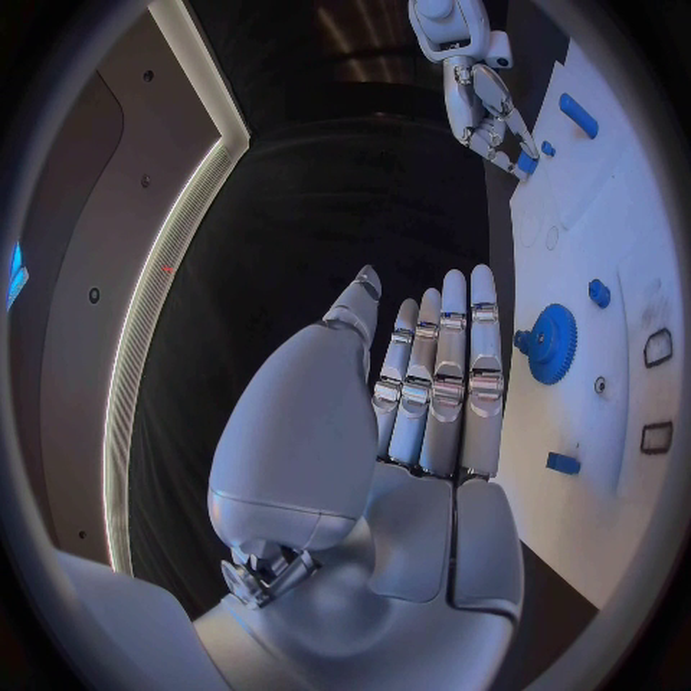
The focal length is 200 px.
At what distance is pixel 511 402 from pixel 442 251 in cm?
53.4

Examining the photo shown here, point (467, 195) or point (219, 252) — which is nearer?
point (467, 195)

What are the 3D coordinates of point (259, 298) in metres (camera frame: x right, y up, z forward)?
(-0.352, 0.148, 0.727)

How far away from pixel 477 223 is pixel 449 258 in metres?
0.188

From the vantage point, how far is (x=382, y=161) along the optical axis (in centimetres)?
74.1

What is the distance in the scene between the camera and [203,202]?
1013mm

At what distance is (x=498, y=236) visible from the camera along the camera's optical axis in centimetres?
28.6

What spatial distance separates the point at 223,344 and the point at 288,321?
31.9 cm

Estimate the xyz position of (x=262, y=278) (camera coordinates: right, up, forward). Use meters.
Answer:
(-0.353, 0.220, 0.748)

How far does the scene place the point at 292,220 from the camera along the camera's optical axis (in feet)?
2.565

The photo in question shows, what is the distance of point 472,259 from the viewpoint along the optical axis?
56.5cm

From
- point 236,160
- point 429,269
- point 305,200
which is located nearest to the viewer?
point 429,269

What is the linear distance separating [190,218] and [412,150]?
1386 millimetres

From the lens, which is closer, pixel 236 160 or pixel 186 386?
pixel 186 386

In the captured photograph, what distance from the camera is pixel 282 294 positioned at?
27.75 inches

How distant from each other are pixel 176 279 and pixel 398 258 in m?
1.324

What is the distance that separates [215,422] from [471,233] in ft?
3.693

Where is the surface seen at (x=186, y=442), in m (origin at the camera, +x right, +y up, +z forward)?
(-0.727, -0.350, 0.663)

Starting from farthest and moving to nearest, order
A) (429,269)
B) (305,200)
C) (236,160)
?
(236,160) → (305,200) → (429,269)

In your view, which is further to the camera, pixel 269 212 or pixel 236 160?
pixel 236 160

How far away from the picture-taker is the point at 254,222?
2.800 ft

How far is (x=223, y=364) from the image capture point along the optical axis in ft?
2.304

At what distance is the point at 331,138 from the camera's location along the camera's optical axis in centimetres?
86.6
